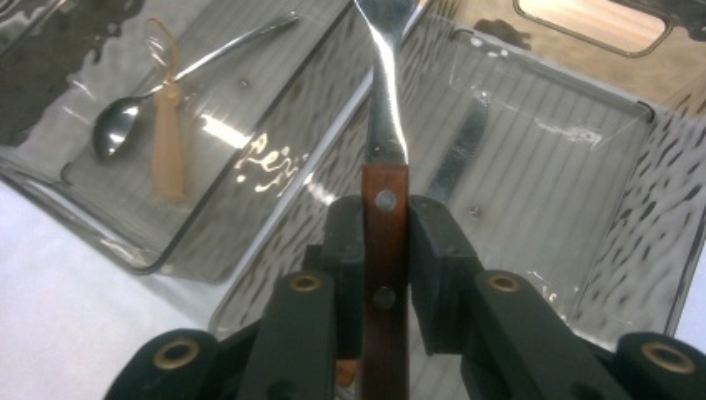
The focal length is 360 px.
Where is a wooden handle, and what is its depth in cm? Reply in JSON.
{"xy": [167, 159], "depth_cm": 23.2}
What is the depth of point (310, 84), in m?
0.195
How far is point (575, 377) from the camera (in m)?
0.045
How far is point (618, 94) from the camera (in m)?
0.245
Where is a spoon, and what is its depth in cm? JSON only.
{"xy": [110, 129], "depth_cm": 25.3}
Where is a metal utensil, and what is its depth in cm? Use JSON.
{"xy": [383, 377], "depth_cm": 8.6}
